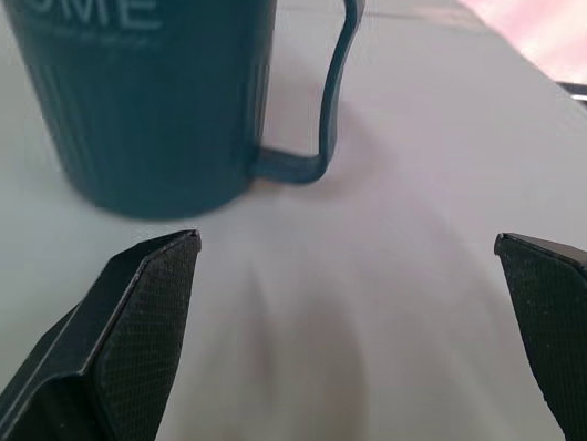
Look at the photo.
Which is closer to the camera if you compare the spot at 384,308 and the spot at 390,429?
spot at 390,429
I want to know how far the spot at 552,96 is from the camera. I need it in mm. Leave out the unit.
288
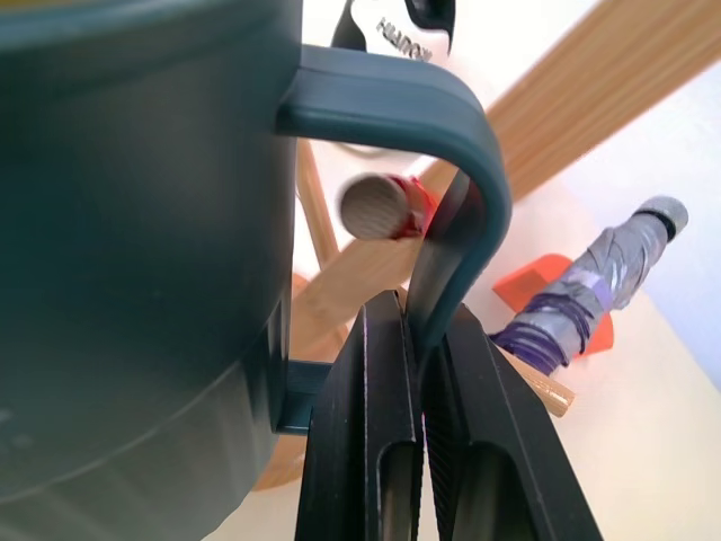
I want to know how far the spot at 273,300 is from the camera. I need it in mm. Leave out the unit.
79
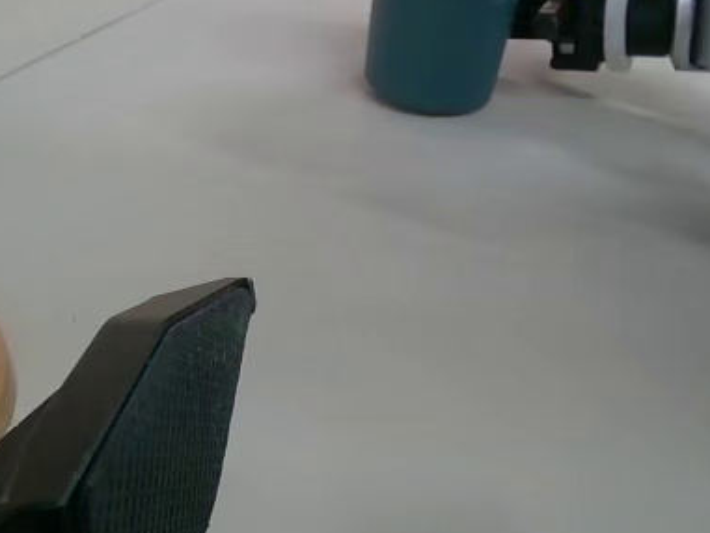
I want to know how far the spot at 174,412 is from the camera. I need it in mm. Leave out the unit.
78
